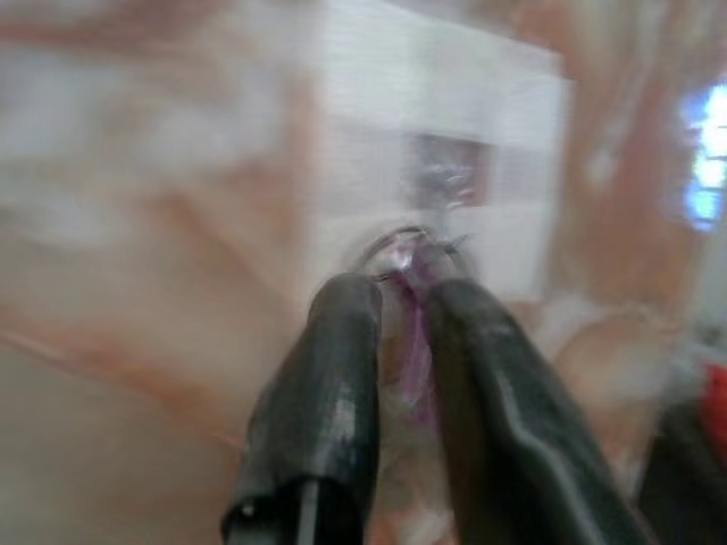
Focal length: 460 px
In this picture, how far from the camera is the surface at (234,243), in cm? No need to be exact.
Approx. 12 cm
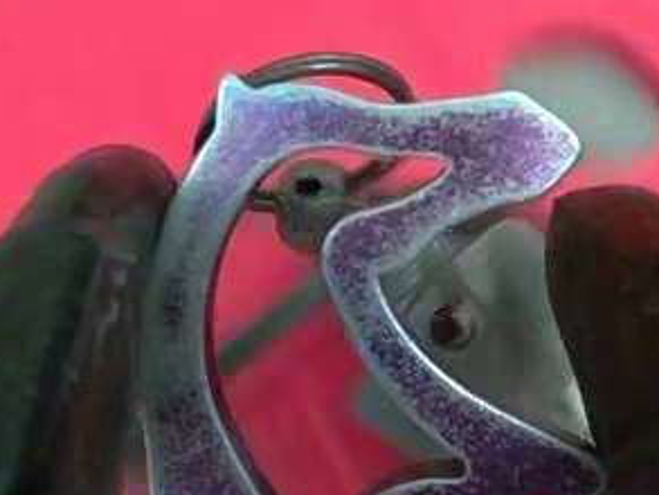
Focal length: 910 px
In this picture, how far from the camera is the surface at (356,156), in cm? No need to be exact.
Approx. 10 cm
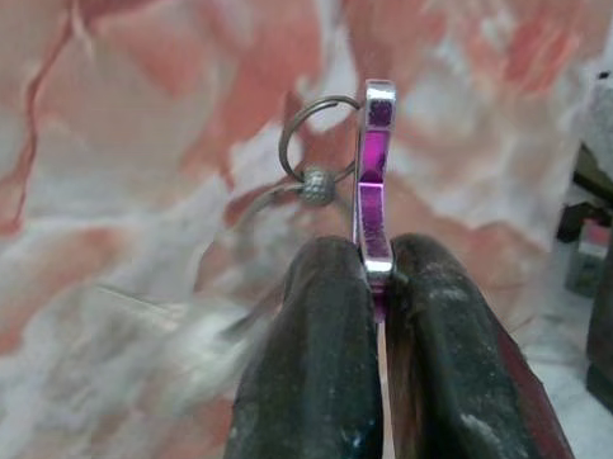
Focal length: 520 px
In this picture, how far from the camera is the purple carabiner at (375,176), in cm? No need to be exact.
Approx. 12 cm
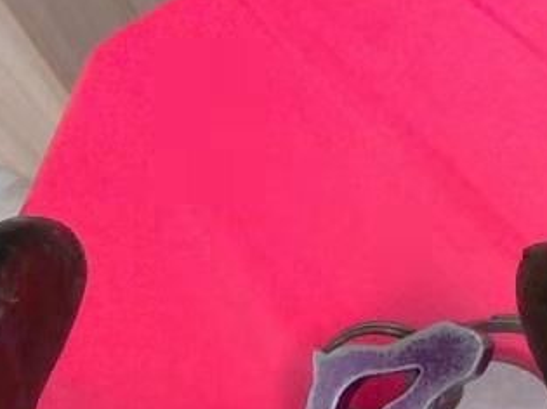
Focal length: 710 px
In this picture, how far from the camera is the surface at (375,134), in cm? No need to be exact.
Approx. 18 cm
